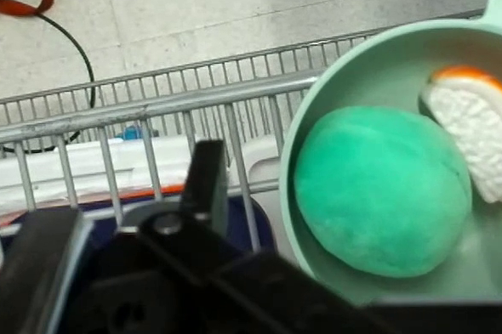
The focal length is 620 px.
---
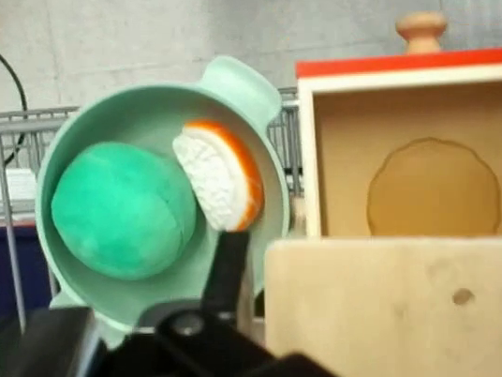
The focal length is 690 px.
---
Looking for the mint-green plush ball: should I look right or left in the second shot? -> left
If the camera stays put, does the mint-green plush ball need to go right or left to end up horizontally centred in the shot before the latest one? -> left
